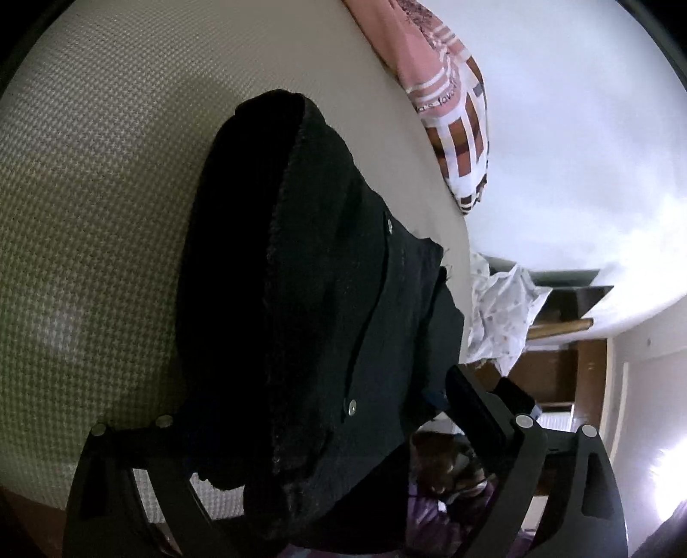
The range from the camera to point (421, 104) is 33.6 cm.
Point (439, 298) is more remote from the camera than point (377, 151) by 9.1 cm.
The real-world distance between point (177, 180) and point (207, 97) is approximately 4.9 cm.
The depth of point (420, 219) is 35.0 cm.
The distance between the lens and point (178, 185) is 8.6 cm.
